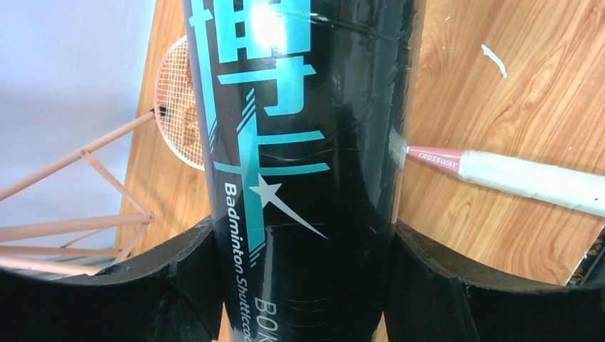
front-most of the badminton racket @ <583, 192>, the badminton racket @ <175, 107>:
badminton racket @ <583, 192>
